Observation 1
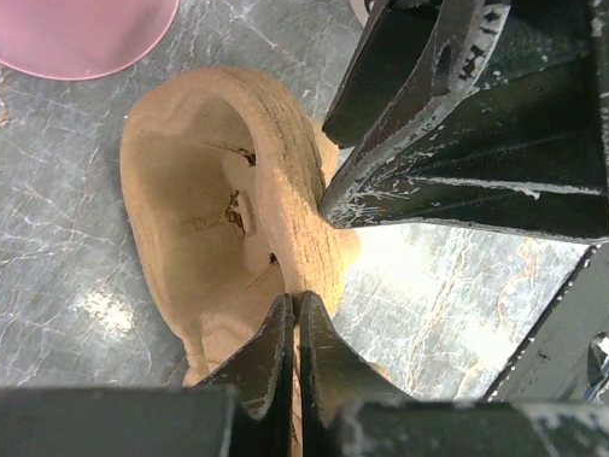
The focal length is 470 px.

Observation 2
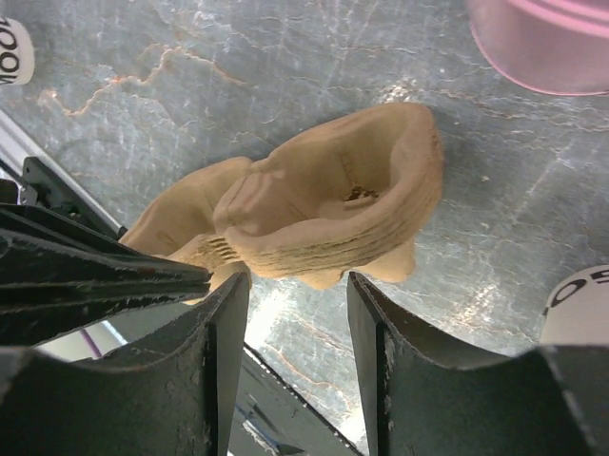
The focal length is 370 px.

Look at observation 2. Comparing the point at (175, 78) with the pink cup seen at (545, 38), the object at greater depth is the point at (175, 78).
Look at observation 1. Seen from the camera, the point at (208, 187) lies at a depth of 20.4cm.
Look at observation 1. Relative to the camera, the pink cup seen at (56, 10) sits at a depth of 15.1cm.
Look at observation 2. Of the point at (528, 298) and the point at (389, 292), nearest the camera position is the point at (528, 298).
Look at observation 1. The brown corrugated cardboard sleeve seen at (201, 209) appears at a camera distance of 20.6cm.
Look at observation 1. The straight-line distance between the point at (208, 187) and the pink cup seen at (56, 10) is 8.3cm.
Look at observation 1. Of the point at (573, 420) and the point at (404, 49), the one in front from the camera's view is the point at (573, 420).
